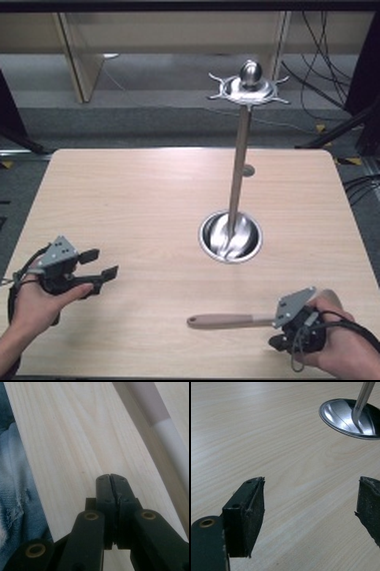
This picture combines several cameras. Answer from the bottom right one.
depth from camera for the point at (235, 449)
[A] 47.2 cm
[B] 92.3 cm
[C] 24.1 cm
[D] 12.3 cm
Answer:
C
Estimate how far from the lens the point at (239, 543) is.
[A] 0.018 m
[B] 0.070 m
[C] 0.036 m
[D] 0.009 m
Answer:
B
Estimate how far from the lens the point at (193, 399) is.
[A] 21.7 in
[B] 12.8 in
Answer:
B
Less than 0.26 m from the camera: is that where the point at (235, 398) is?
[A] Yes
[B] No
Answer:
B
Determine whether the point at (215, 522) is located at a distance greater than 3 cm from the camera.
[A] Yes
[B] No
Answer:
A
